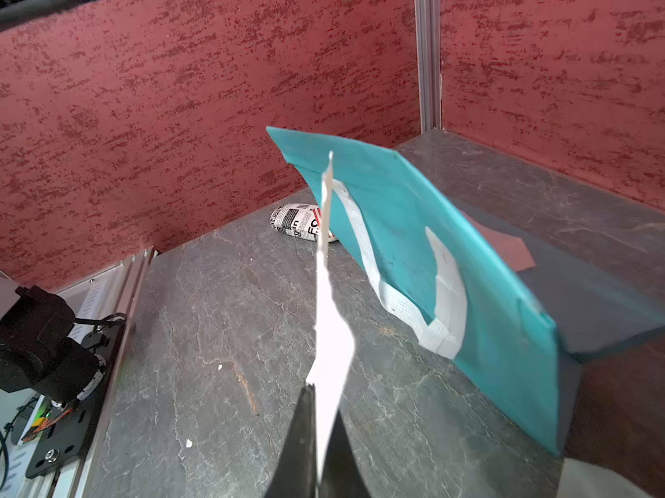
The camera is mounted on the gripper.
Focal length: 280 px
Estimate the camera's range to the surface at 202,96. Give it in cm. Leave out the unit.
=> 51.1
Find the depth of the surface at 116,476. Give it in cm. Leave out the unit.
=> 28.6
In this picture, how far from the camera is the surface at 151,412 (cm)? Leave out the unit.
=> 32.9
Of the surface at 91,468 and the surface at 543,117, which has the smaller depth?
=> surface at 91,468
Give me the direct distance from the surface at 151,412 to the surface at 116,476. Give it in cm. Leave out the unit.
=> 6.1
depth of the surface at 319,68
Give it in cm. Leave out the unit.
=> 56.3
